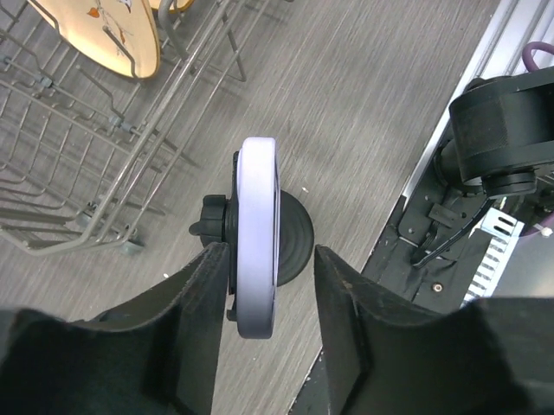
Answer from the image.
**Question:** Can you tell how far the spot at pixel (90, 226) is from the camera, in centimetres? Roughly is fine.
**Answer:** 24 cm

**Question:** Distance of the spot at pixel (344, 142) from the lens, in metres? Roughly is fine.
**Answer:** 0.39 m

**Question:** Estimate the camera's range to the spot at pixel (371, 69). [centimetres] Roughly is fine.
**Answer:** 40 cm

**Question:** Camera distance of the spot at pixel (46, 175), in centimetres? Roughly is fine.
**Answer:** 42 cm

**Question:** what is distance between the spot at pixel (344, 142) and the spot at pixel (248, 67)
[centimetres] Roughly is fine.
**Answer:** 15 cm

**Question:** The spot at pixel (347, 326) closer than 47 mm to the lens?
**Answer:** no

